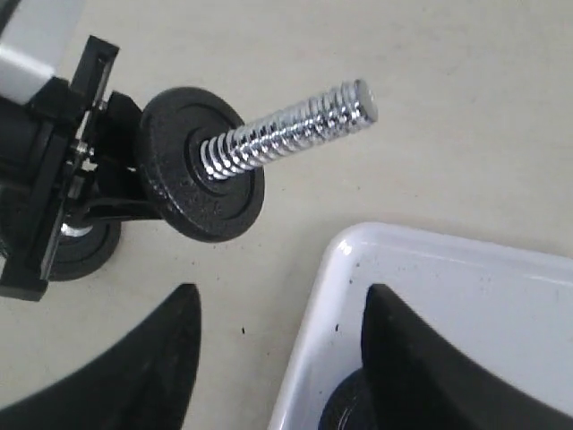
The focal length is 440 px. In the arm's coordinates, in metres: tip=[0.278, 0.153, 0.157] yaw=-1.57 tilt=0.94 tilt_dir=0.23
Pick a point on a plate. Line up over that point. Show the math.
Plate: at (344, 407)
Where the gripper would land: (359, 391)
Error right in the image ≈ -0.009 m
Error up in the image ≈ -0.007 m
Image right, in the arm's axes = (cos(yaw), sin(yaw)) = (cos(-1.57), sin(-1.57)) = (0.001, -1.000)
Image up, in the arm's axes = (-sin(yaw), cos(yaw)) = (1.000, 0.001)
Move = error right × image right + error up × image up = -0.009 × (0.001, -1.000) + (-0.007) × (1.000, 0.001) = (-0.007, 0.009) m
Target = tip + move = (0.278, 0.153) + (-0.007, 0.009) = (0.271, 0.162) m
Distance to move = √((-0.007)² + 0.009²) = 0.011 m
Lined up already (within 0.02 m)? 0.011 < 0.02, so yes
